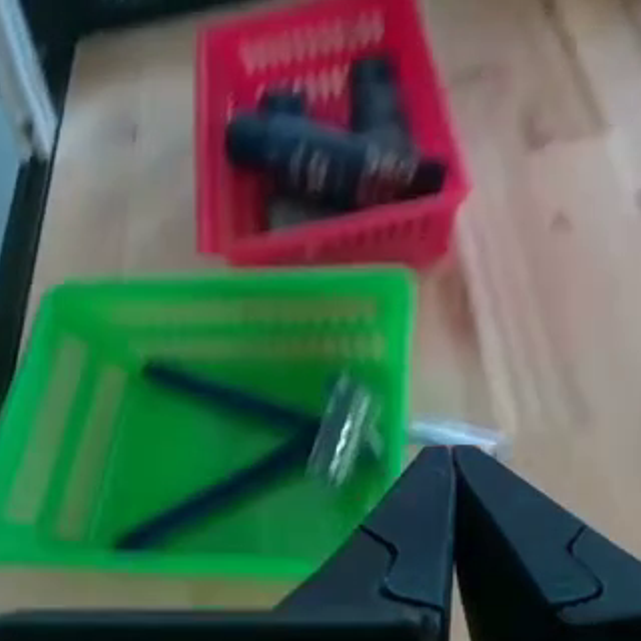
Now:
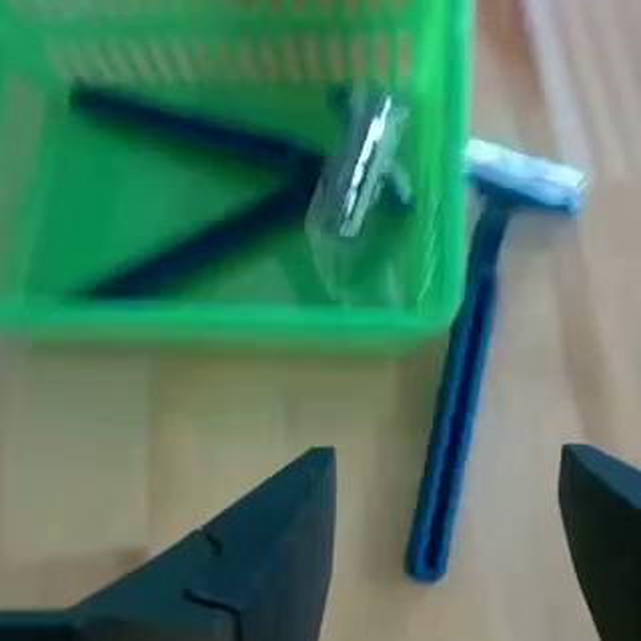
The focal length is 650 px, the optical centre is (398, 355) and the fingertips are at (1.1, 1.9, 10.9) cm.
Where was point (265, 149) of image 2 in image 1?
[278, 416]
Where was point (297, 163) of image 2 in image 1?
[300, 428]
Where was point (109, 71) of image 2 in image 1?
[170, 352]
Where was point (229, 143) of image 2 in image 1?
[253, 409]
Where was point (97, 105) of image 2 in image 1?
[161, 376]
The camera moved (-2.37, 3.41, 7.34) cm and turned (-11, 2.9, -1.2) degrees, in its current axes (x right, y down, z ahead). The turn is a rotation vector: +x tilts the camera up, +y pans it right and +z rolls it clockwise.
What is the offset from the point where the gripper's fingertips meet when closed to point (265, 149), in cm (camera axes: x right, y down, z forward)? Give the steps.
Same point in image 1: (278, 416)
Lens distortion: small
Corrected for the turn = (278, 416) rotated by (11, -2.9, 1.2) degrees = (243, 288)
Parallax in y = 288 - 149 = 139 px
Pixels from centre = 288 - 355 = -67 px
Depth = (focal length * move down - pixels from centre * move ahead) / parallax = (650 * 3.41 - (-67) * 7.34) / 139 = (2216.5 - (-491.78)) / 139 = 2708.28 / 139 = 19.5 cm
Right of the camera = (x - centre x) * depth / focal length = (265 - 398) * 19.5 / 650 = -4.0 cm
Down from the camera = (y - centre y) * depth / focal length = (149 - 355) * 19.5 / 650 = -6.2 cm
Offset = (right, down, depth) - fingertips = (-4.0, -6.2, 19.5) - (1.1, 1.9, 10.9) = (-5.1, -8.1, 8.6) cm
Would the fingertips close on that exact spot? no
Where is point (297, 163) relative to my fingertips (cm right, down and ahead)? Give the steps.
Same point in image 1: (300, 428)
Lens distortion: small
Corrected for the turn = (300, 428) rotated by (11, -2.9, 1.2) degrees = (266, 300)
Parallax in y = 300 - 163 = 137 px
Pixels from centre = 300 - 355 = -55 px
Depth = (focal length * move down - pixels from centre * move ahead) / parallax = (650 * 3.41 - (-55) * 7.34) / 137 = (2216.5 - (-403.7)) / 137 = 2620.2 / 137 = 19.1 cm
Right of the camera = (x - centre x) * depth / focal length = (297 - 398) * 19.1 / 650 = -3.0 cm
Down from the camera = (y - centre y) * depth / focal length = (163 - 355) * 19.1 / 650 = -5.6 cm
Offset = (right, down, depth) - fingertips = (-3.0, -5.6, 19.1) - (1.1, 1.9, 10.9) = (-4.1, -7.5, 8.2) cm
Would the fingertips close on that exact spot? no
